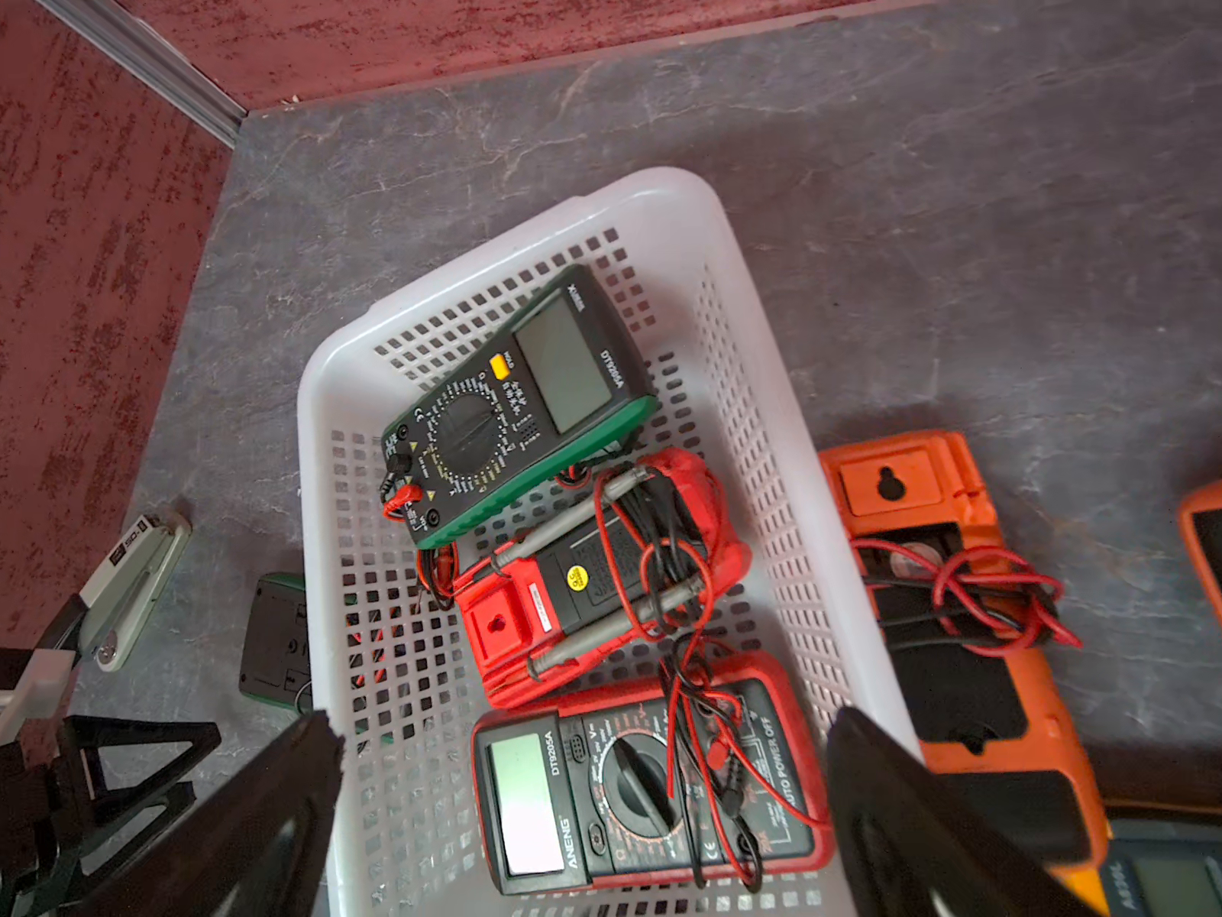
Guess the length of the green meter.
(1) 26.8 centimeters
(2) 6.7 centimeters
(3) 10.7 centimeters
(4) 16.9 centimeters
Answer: (4)
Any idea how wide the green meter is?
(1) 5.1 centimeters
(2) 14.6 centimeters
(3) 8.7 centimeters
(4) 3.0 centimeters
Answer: (3)
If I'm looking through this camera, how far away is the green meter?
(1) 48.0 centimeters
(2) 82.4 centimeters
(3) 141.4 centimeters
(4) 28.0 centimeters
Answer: (4)
